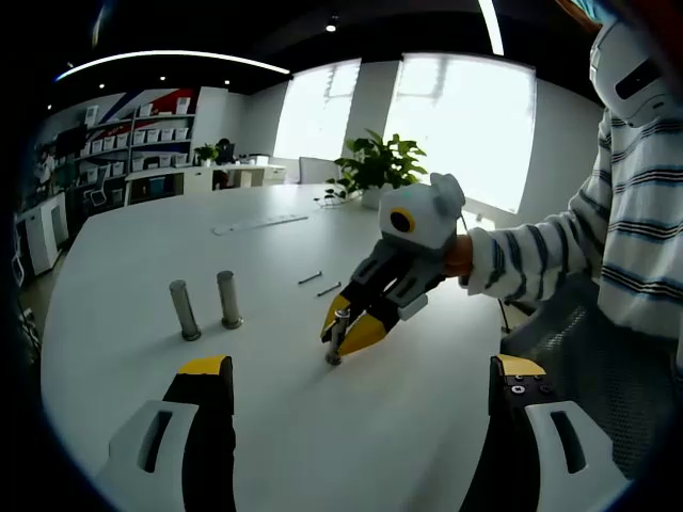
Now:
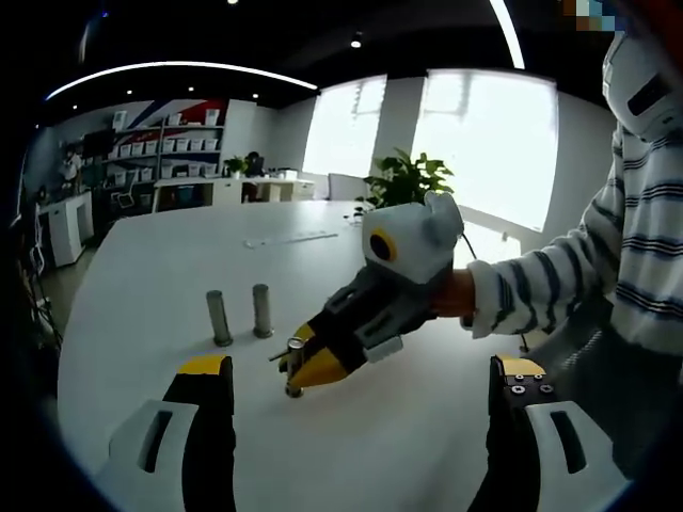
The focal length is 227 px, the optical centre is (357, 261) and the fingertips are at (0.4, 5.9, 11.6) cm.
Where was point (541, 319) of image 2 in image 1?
[530, 287]
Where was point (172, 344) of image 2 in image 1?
[141, 342]
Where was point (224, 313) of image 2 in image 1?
[190, 305]
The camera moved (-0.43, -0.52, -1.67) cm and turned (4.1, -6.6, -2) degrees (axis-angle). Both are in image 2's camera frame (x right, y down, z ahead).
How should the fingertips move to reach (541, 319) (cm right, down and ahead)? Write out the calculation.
Same point in image 1: (530, 287)
Lens distortion: too large to triangulate
Depth by eye ≈ 18.7 cm
Right of the camera ≈ 20.6 cm
Down from the camera ≈ 6.5 cm
From the fingertips = (right, down, depth) - fingertips = (20.6, 6.5, 18.7) - (0.4, 5.9, 11.6) = (20.2, 0.6, 7.1) cm
If I closed now, would that point be between the fingertips? no
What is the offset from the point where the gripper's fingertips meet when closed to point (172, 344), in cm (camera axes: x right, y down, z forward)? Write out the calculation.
Same point in image 1: (141, 342)
Lens distortion: too large to triangulate
Depth by eye ≈ 18.8 cm
Right of the camera ≈ -22.0 cm
Down from the camera ≈ 9.8 cm
From the fingertips = (right, down, depth) - fingertips = (-22.0, 9.8, 18.8) - (0.4, 5.9, 11.6) = (-22.4, 3.9, 7.2) cm
If I closed now, would that point be between the fingertips? no
